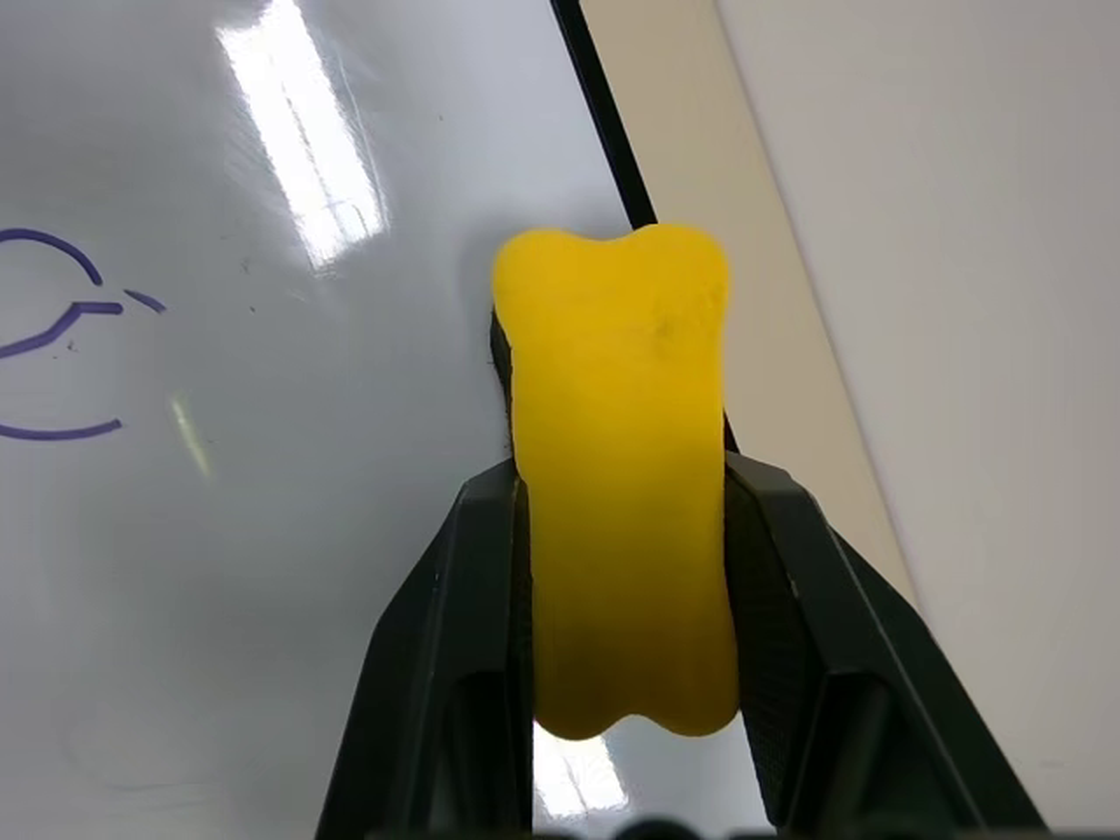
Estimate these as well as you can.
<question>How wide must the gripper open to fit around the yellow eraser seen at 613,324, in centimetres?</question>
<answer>2.5</answer>
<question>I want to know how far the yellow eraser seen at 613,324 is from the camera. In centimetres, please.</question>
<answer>9.3</answer>
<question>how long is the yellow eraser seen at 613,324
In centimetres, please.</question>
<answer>6.1</answer>
